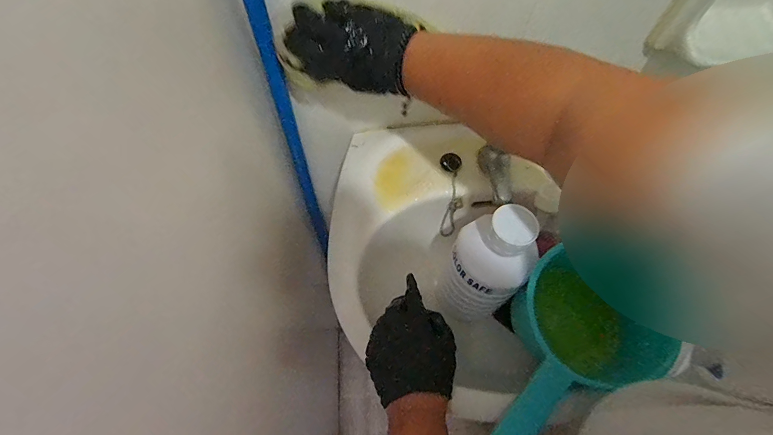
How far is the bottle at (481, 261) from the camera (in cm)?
48.1
